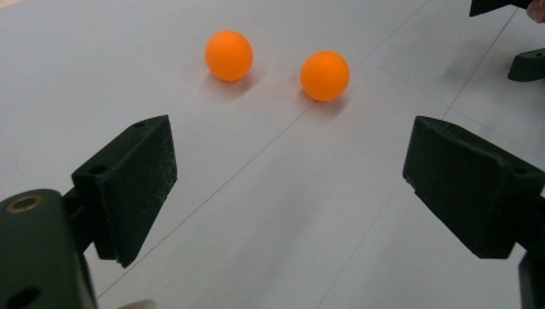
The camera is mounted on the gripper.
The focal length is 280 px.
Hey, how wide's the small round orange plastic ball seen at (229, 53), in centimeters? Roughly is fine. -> roughly 4 cm
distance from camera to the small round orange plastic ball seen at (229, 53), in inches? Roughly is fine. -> roughly 9 in
